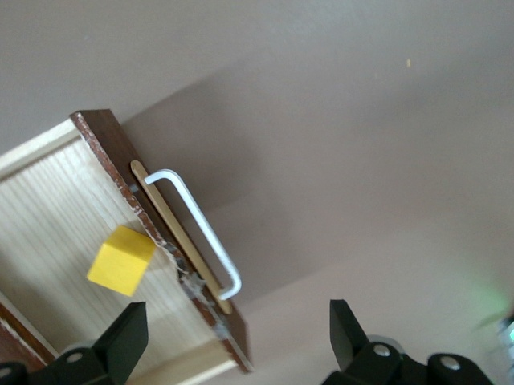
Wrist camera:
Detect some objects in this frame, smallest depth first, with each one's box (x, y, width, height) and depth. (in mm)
- yellow cube: [87, 226, 69, 70]; 315 mm
- wooden drawer: [0, 110, 251, 274]; 338 mm

